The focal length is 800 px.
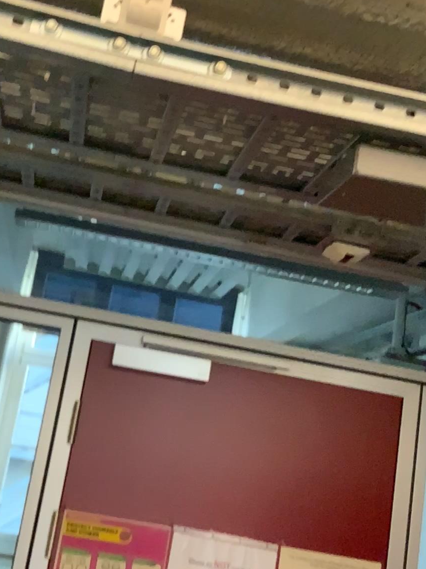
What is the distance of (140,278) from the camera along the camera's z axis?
3437mm

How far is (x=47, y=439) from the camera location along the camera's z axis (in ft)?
7.18

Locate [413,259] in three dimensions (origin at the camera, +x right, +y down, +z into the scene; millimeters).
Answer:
(438, -54, 1771)

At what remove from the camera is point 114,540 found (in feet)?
7.07

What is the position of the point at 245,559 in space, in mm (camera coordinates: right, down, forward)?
(90, 760, 2209)

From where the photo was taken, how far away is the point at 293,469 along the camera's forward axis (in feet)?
7.52

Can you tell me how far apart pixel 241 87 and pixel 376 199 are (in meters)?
0.31

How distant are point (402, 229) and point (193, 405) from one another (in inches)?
36.8

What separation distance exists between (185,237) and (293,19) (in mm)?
712

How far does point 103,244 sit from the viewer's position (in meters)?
3.45

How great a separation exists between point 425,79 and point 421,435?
4.36 ft

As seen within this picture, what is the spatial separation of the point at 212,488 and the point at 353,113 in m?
1.34

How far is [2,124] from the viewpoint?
1.45m

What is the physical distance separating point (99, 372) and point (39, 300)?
33 centimetres

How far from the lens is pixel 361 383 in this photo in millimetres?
2393

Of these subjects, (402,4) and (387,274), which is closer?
(402,4)

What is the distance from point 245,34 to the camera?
1303 millimetres

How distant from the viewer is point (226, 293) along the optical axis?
3.51m

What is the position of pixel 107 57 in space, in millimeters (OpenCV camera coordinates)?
(-153, -328, 1157)
